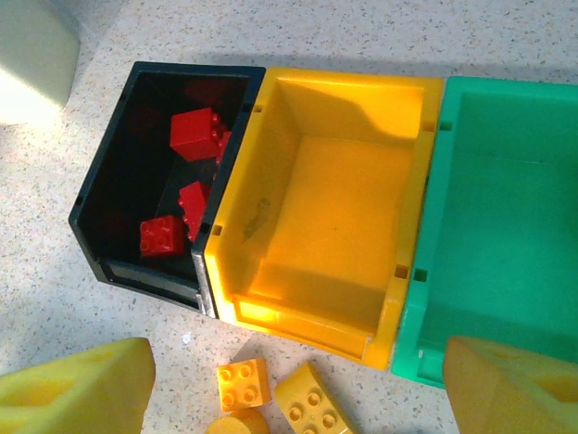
Determine whether the green bin at pixel [513, 209] is positioned at a distance of less than 10cm from the camera. Yes or no? no
How far off is the black bin at pixel [147, 181] from whoever took this picture? Reply in plain English. About 32.6cm from the camera.
Let me know the depth of the yellow bin at pixel [328, 200]. Reply in plain English. 29.7cm or so.
i need the depth for the spot at [255, 223]
Reply in plain English. 26.3cm from the camera.
What is the depth value of the spot at [351, 298]? Reply in plain English. About 26.8cm.
